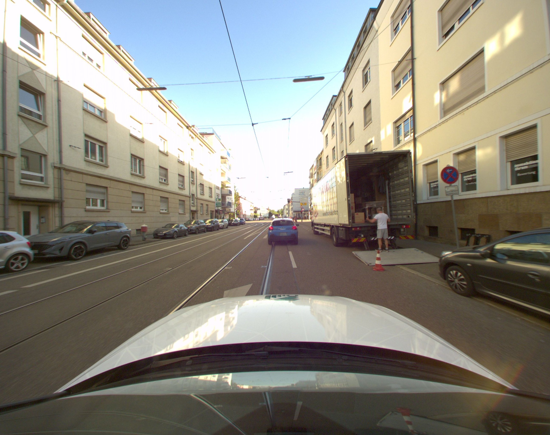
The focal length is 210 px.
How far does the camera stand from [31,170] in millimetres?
11866

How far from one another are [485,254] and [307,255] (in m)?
5.47

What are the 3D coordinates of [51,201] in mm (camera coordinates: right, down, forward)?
(-12213, -800, 11055)

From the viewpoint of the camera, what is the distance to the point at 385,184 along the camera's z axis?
9520 millimetres

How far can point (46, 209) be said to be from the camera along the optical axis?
1135 centimetres

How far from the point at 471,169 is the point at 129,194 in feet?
72.8

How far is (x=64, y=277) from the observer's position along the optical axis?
231 inches

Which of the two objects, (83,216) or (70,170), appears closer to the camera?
(70,170)

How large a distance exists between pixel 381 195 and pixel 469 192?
3.16 metres

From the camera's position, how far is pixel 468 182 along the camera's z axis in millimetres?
9134

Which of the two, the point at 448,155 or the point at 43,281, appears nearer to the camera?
the point at 43,281

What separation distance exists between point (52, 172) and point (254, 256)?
12.8 m

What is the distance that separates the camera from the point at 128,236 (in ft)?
39.2

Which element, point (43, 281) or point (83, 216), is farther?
point (83, 216)

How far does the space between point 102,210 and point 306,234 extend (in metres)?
15.4

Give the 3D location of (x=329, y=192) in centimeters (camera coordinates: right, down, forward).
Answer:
(274, -127, 1119)

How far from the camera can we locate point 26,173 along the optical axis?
10486 mm

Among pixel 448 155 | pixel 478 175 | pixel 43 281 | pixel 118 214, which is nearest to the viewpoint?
pixel 43 281

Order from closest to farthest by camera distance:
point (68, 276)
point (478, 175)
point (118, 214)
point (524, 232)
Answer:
point (524, 232) → point (68, 276) → point (478, 175) → point (118, 214)

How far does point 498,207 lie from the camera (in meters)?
6.89

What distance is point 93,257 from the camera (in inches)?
376

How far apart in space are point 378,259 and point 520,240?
13.7 ft

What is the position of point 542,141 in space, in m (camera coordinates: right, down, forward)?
(7.32, -2.04, 5.73)
